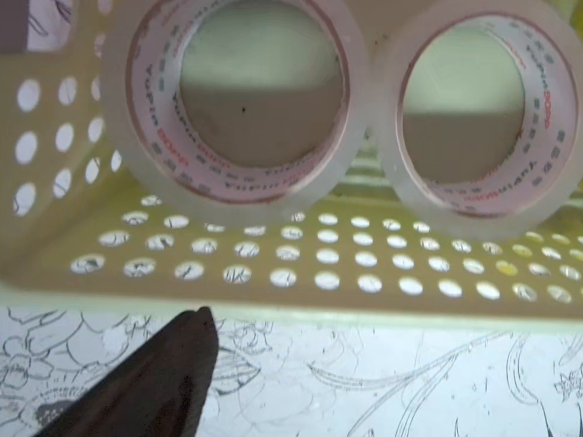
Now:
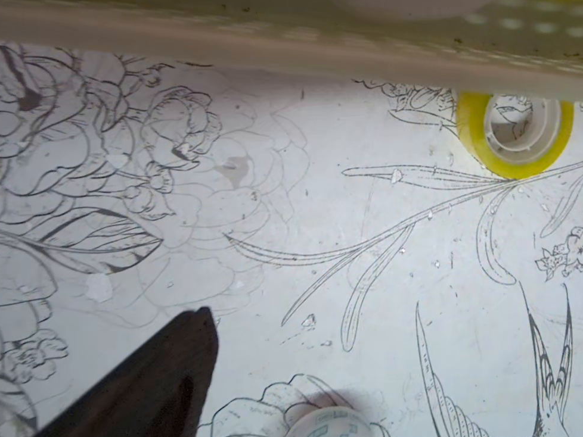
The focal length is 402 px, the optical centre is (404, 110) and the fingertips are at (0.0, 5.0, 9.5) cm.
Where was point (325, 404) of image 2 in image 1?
out of view
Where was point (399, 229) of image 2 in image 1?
[445, 359]
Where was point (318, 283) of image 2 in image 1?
[378, 404]
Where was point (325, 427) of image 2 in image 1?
out of view
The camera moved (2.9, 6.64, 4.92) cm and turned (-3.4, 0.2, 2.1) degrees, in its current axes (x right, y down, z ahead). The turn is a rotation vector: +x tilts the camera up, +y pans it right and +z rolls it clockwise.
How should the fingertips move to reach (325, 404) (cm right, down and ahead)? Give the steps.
Match in image 1: out of view, so can't triangulate
Depth ≈ 19.3 cm
Right of the camera ≈ -3.8 cm
Down from the camera ≈ 13.3 cm
From the fingertips = (right, down, depth) - fingertips = (-3.8, 13.3, 19.3) - (0.0, 5.0, 9.5) = (-3.8, 8.3, 9.8) cm
Between the fingers? no
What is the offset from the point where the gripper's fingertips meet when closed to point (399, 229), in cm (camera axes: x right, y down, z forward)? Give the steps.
Match in image 1: (445, 359)
Lens distortion: small, but non-square pixels can throw off triangulation
Depth ≈ 18.5 cm
Right of the camera ≈ -0.2 cm
Down from the camera ≈ 5.2 cm
From the fingertips = (right, down, depth) - fingertips = (-0.2, 5.2, 18.5) - (0.0, 5.0, 9.5) = (-0.2, 0.2, 9.0) cm
Between the fingers? no
